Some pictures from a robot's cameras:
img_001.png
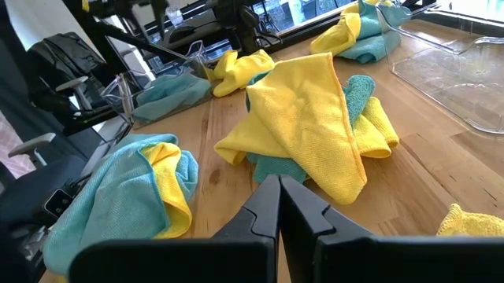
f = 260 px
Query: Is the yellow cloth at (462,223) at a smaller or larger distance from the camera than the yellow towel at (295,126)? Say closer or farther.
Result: closer
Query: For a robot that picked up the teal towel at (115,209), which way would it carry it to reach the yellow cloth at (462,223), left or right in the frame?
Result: right
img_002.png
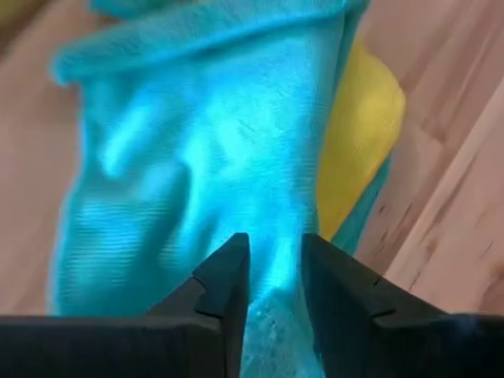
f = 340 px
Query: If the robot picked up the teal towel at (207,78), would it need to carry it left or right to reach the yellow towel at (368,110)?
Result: right
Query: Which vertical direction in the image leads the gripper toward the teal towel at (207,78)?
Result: up
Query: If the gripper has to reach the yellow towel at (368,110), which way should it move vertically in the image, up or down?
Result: up
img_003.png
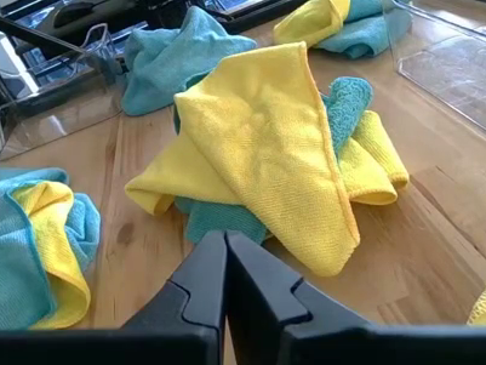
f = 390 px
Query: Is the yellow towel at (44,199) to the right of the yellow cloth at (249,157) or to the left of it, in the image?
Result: left
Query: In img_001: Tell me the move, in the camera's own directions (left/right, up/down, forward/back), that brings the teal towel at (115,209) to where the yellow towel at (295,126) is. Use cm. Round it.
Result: right: 20cm / up: 9cm / forward: 0cm
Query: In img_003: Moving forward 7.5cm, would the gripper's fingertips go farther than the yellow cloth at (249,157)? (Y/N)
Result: N
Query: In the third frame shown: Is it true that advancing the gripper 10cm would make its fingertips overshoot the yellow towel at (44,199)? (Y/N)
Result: N
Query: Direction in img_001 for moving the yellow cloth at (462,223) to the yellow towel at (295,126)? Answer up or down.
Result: up
